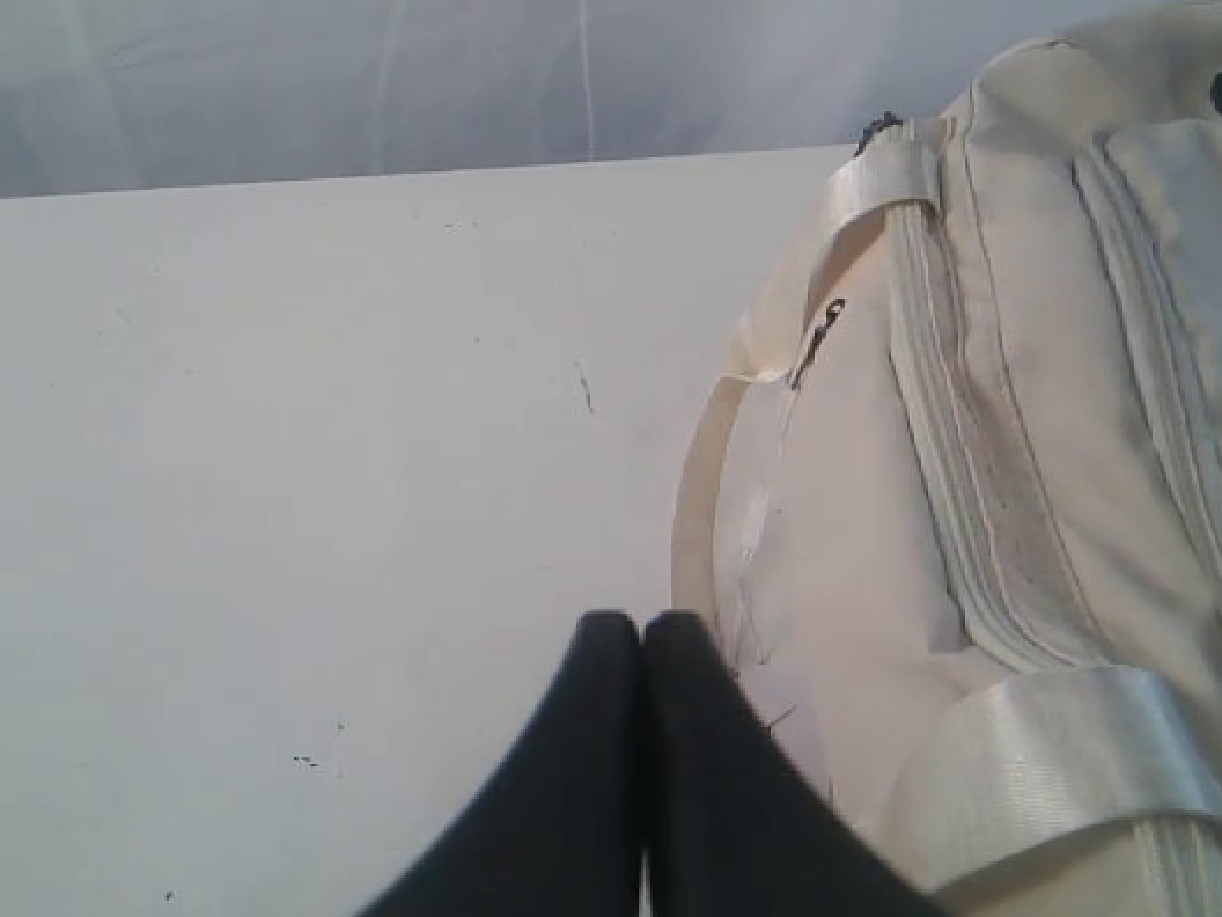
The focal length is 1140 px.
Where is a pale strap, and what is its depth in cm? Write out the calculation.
Location: (1047, 756)
Endpoints: (1026, 677), (1053, 841)
Size in pixels = √((1053 − 1026)² + (841 − 677)²) = 166 px
Actual size ≈ 3.8 cm
Distance from the camera = focal length × actual size / size in pixels = 1140 × 3.8 / 166 = 26.1 cm
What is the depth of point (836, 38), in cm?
76.2
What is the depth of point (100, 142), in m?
0.749
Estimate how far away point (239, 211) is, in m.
0.700
